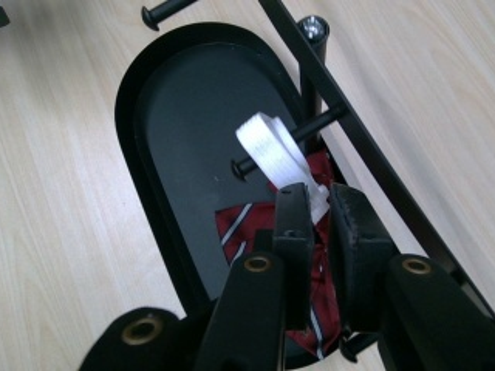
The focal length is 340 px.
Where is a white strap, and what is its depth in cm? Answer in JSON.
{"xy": [274, 152], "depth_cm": 10.6}
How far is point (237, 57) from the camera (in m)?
0.318
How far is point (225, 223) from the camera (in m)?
0.286
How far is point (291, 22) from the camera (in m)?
0.106
